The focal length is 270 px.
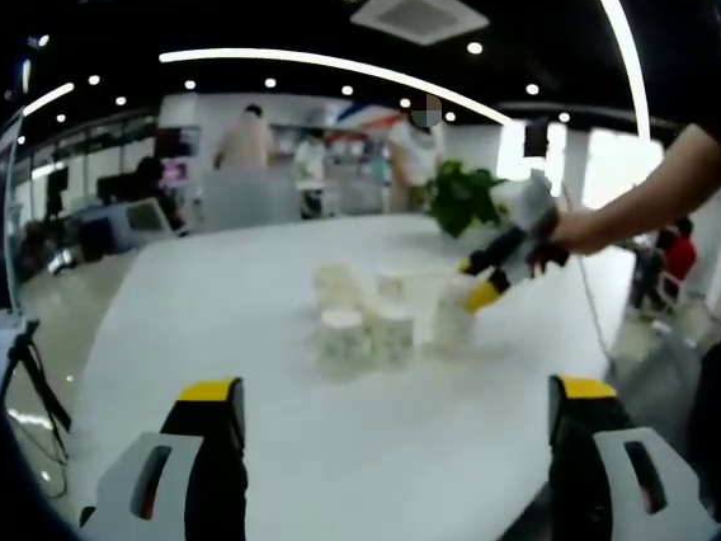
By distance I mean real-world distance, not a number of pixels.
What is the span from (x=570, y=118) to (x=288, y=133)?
5.423m

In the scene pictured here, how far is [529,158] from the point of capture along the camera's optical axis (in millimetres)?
1818

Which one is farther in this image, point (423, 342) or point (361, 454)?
point (423, 342)

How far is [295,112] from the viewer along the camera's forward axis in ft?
14.571

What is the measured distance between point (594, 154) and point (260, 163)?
523.8 centimetres

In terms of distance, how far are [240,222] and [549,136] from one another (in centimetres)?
219.3

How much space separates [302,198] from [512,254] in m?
2.815

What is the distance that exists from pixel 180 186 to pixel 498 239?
323.0cm

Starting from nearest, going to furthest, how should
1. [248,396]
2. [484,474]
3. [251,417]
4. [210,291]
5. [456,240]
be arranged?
[484,474] → [251,417] → [248,396] → [210,291] → [456,240]

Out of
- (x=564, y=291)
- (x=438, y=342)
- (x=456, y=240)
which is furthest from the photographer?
(x=456, y=240)

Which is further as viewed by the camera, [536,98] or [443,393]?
[536,98]

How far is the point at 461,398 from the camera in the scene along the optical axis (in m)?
0.305

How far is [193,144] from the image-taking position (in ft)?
7.790

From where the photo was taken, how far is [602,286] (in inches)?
24.75

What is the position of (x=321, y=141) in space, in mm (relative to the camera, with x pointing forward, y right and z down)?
(4716, -785, -2433)

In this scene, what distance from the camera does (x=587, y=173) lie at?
3.351 meters

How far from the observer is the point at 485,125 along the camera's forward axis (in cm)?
469.9

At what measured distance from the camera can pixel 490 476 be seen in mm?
191

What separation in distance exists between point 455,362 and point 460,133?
20.232ft

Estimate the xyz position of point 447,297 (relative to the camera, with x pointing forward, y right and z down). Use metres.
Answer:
(0.343, 0.114, 0.036)

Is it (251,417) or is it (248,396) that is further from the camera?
(248,396)

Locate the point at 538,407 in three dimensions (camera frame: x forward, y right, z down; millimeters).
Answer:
(268, 230, 185)

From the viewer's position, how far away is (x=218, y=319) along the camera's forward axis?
1.483 feet
